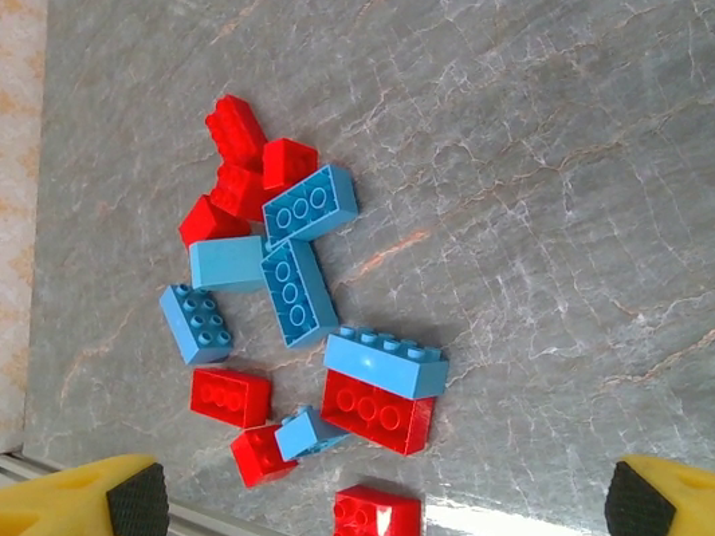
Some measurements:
[request] The red lego at (378, 523) is it farther from camera than the spot at (384, 59)?
[reply] No.
[request] What's the 3D distance the red lego at (378, 523) to the spot at (384, 59), in centimeters?
[reply] 27.8
[request] How far from the camera would you say the spot at (113, 408) is, in centimeters?
[reply] 51.1
